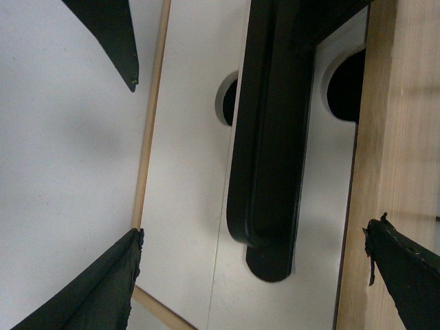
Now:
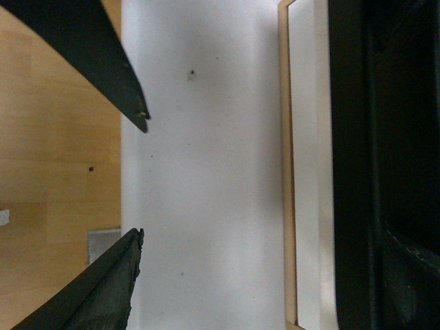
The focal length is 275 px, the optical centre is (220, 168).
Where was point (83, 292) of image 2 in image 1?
on the gripper
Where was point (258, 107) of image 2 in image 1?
hidden
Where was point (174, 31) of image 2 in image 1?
out of view
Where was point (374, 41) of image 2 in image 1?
moved
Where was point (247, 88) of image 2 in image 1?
hidden
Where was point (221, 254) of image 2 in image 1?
[45, 193]
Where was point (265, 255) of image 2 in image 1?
[105, 204]
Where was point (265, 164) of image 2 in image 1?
[122, 108]
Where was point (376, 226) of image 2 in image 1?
on the gripper
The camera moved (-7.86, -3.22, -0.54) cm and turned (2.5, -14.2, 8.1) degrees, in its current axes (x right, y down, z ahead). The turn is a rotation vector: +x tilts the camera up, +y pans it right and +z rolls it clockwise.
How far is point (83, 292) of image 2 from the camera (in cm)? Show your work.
Same point in image 1: it moves with the camera, so can't triangulate
Estimated depth ≈ 6.9 cm
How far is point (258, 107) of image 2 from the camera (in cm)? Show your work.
Same point in image 1: hidden, so can't triangulate
Estimated depth ≈ 28.2 cm
